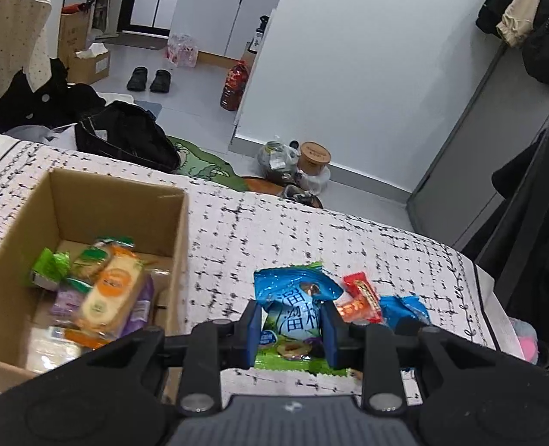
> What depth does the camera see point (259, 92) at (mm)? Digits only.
1299
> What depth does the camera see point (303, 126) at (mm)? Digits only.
1385
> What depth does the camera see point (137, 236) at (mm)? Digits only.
327
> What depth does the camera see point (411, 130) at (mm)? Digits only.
1333
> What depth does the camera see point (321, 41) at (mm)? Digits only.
1125
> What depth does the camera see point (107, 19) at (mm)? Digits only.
2295
